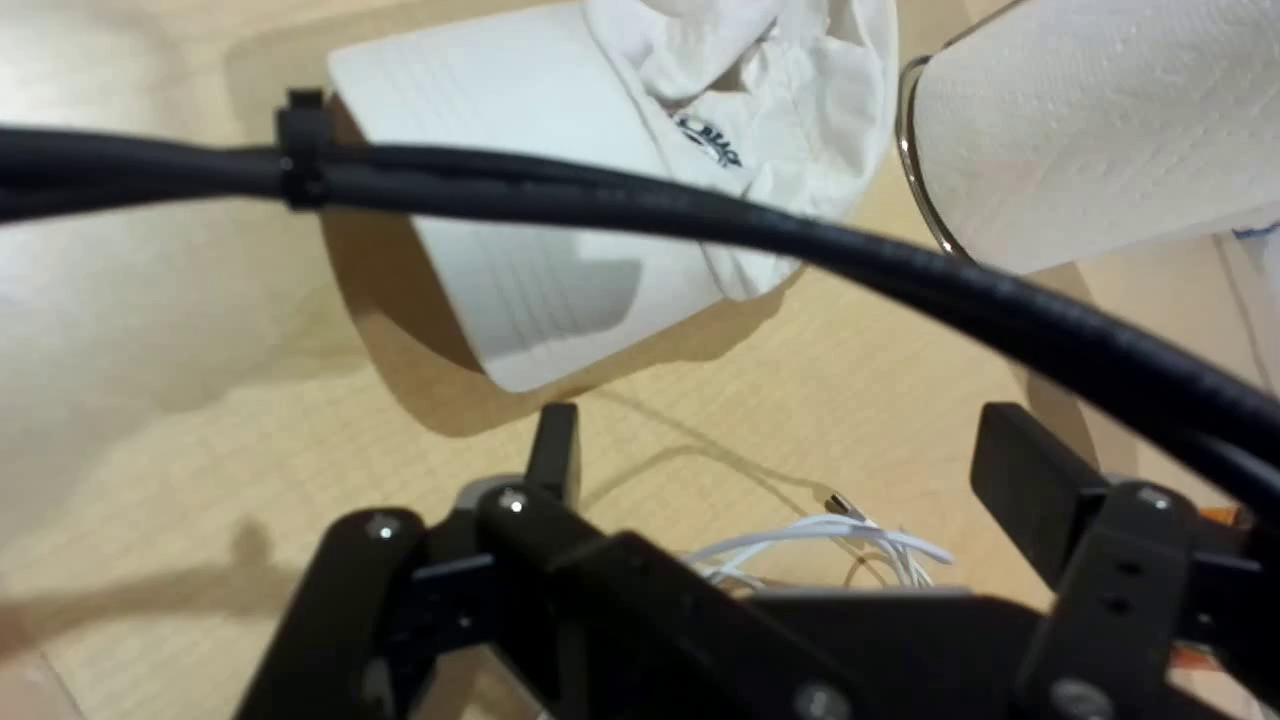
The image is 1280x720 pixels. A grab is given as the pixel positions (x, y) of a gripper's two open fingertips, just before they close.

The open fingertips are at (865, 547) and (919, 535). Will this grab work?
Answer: No

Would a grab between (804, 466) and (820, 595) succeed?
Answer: Yes

